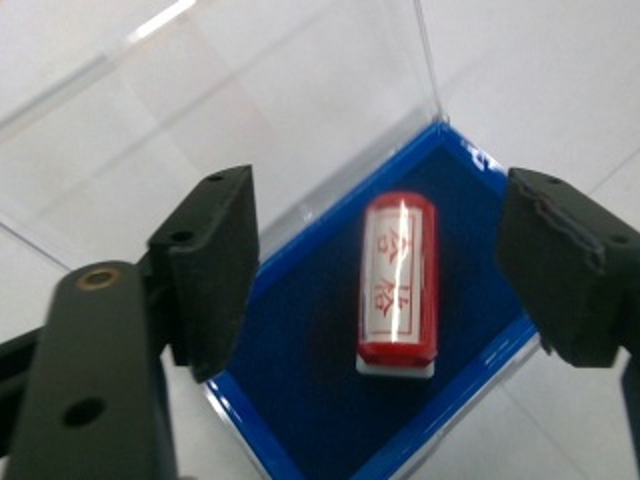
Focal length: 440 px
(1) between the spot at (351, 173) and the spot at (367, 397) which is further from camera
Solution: The spot at (351, 173)
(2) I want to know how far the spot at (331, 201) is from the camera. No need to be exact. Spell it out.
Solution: One hundred eighty-four millimetres
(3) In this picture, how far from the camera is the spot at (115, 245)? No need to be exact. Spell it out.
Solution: One hundred ninety-two millimetres
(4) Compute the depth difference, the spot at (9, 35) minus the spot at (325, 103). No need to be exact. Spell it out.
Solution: Forty-nine millimetres
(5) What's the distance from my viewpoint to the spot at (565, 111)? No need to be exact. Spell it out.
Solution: One hundred eighty-three millimetres
